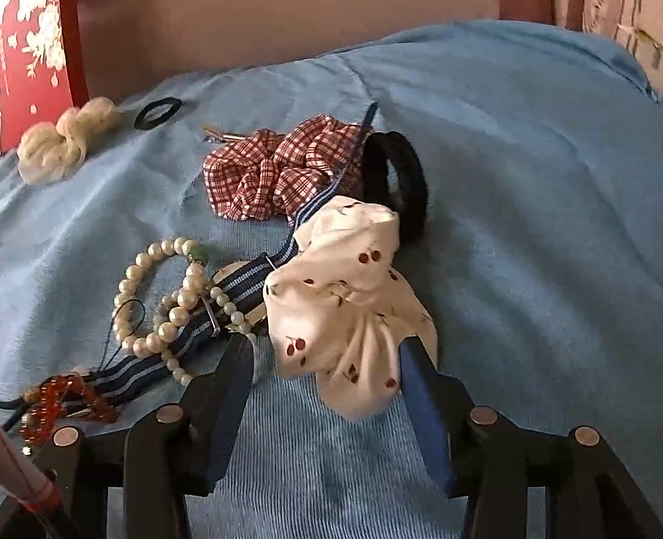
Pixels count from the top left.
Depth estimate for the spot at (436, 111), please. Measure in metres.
0.245 m

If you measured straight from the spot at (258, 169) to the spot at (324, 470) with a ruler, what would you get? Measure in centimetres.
15.4 cm

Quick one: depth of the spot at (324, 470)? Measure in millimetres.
123 mm

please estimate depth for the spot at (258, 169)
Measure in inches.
7.6 in

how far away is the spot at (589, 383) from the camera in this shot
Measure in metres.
0.115 m

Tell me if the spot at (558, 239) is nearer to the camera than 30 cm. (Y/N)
Y

